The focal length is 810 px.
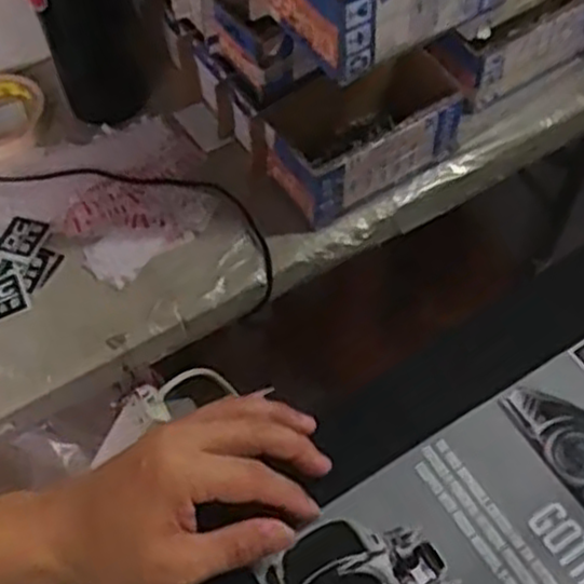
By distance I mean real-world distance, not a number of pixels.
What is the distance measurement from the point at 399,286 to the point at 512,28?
0.755 metres

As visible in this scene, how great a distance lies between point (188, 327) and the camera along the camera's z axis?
2.230ft

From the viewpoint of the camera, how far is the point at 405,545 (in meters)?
0.431

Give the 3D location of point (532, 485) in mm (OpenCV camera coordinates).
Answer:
(132, 106, 446)

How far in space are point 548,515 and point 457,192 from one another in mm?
379

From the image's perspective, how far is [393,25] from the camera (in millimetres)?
551

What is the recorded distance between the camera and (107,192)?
28.76 inches

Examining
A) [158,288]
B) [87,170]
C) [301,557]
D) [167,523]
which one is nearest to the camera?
[167,523]

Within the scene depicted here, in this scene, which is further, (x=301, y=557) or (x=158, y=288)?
(x=158, y=288)

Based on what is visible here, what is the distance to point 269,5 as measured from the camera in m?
0.597

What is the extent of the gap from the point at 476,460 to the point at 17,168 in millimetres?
530

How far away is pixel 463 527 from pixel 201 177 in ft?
1.385

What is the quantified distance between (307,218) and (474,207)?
2.337 ft

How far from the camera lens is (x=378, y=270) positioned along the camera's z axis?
145.5cm

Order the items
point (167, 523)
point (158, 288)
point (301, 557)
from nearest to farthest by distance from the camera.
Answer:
1. point (167, 523)
2. point (301, 557)
3. point (158, 288)

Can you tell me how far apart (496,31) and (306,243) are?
253 millimetres

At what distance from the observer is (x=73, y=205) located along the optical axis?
2.377 feet

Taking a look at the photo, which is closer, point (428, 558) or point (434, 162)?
point (428, 558)

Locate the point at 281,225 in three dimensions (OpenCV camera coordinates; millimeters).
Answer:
(-10, -59, 711)

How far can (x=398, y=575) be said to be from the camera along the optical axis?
1.386 ft

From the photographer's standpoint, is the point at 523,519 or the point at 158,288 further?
the point at 158,288

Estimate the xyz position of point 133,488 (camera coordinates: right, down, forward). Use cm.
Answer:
(-7.7, 9.5, 38.8)

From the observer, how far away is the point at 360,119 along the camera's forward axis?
75.3cm
